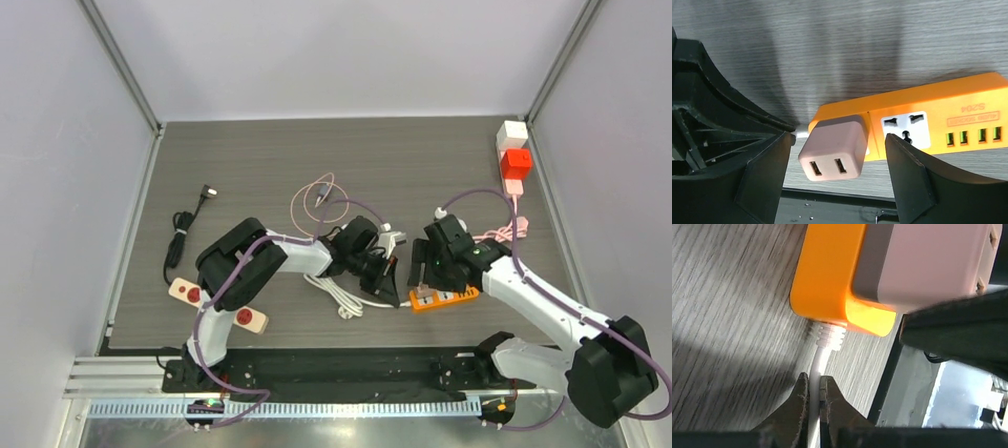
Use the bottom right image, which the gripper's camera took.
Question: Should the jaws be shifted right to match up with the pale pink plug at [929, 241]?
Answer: yes

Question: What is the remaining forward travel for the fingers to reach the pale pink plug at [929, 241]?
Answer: Still 0.011 m.

